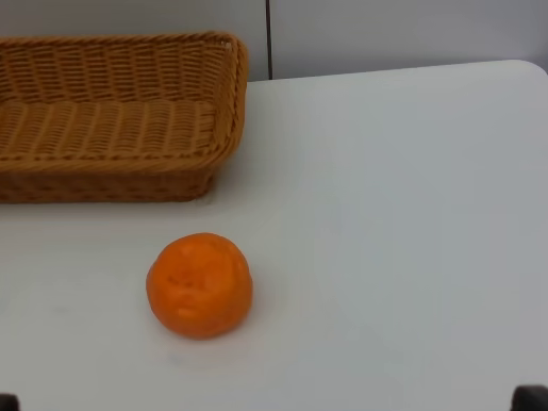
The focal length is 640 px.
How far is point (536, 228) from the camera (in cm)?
49.7
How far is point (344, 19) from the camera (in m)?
0.627
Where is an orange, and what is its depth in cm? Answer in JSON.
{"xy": [199, 284], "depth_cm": 41.9}
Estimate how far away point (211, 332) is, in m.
0.432
